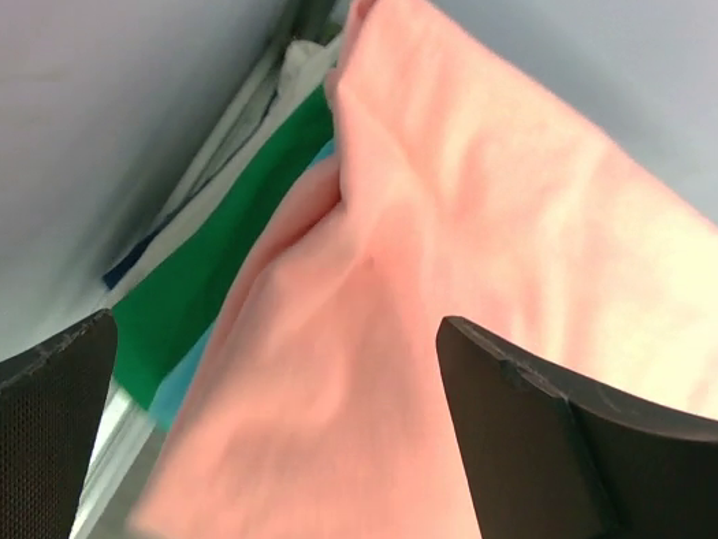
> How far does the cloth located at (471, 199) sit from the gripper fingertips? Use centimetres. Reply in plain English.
10 cm from the fingertips.
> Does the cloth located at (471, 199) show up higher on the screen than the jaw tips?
Yes.
